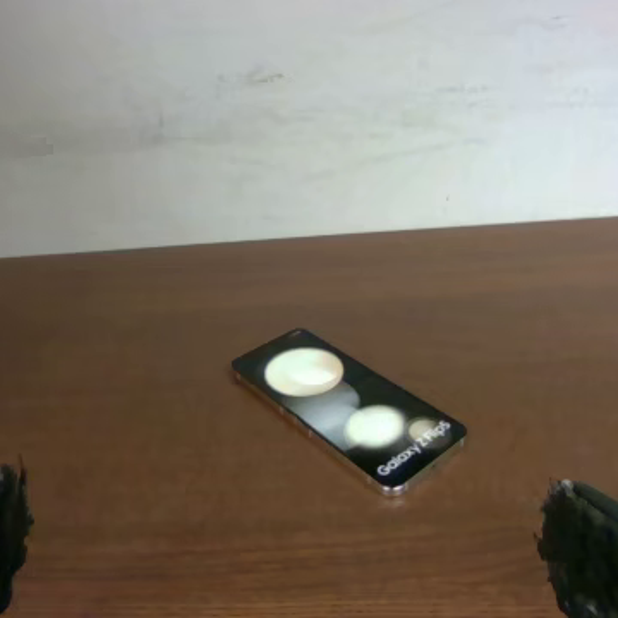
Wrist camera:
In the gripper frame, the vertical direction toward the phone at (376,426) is down.
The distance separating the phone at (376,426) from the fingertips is 26.0 centimetres.
